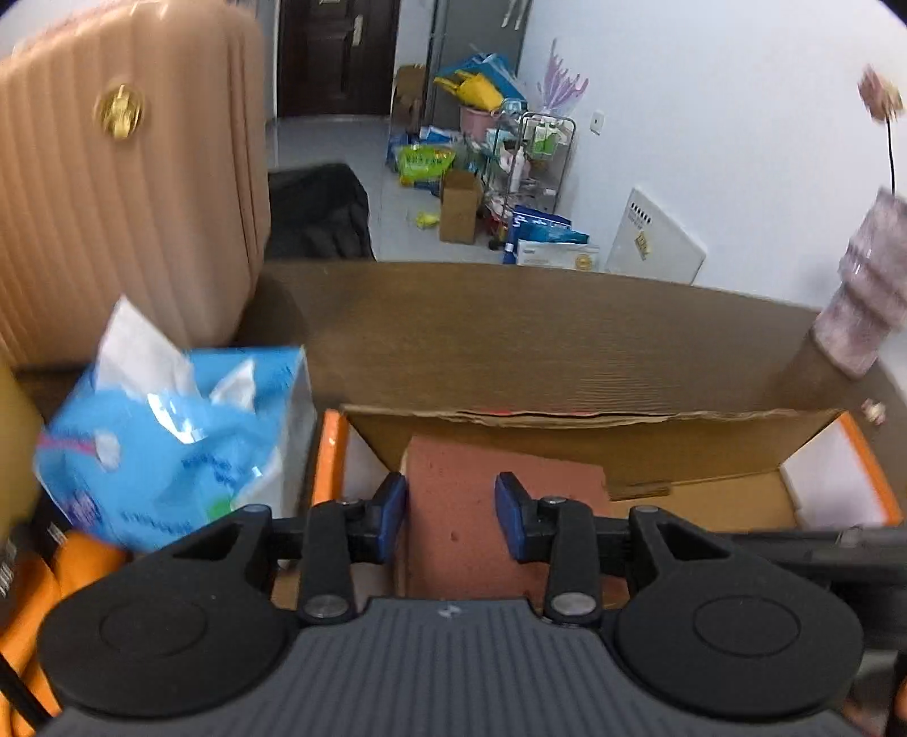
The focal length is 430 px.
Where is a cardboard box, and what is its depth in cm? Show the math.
Pixel: (461, 190)
Edge pixels: (441, 205), (478, 208)
Size in the image = sqrt((478 - 441)^2 + (208 - 205)^2) = 37 px
Physical size ≈ 16.0 cm
Distance from the camera = focal length * physical size / size in the image = 430 * 16.0 / 37 = 185.9 cm
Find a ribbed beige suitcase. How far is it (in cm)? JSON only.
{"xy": [134, 170], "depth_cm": 14.1}
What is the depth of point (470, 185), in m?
1.777
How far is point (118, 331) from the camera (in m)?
0.131
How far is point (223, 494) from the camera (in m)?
0.143
